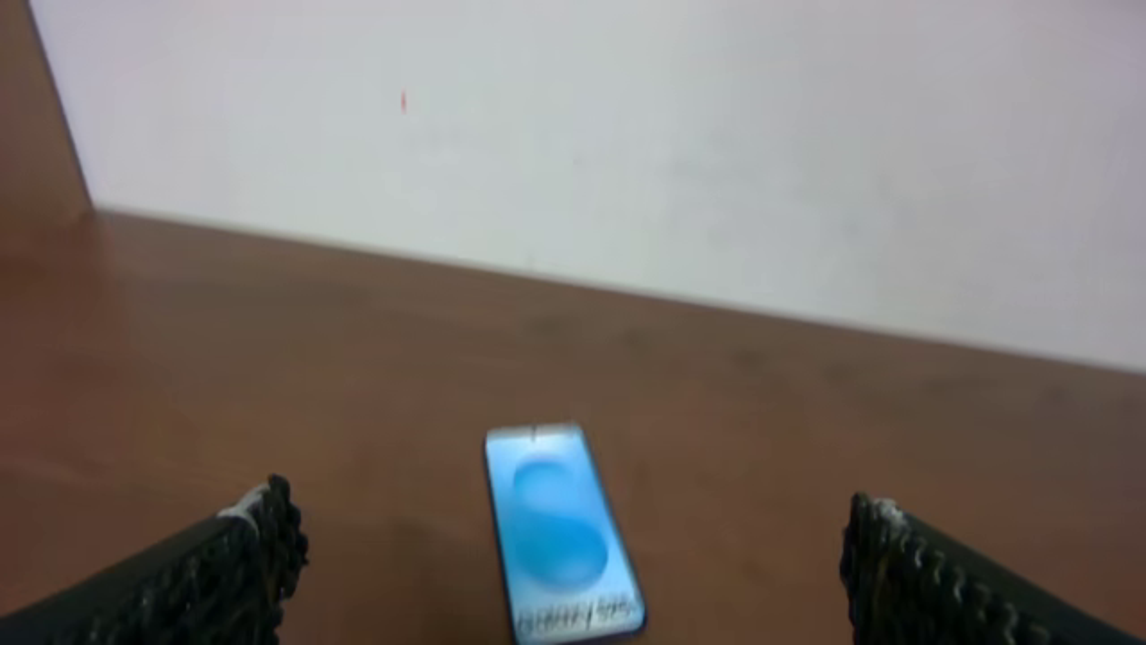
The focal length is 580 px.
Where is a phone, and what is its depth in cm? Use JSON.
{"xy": [570, 583], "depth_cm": 33.1}
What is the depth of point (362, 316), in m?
0.542
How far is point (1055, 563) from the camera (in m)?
0.408
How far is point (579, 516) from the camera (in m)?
0.371
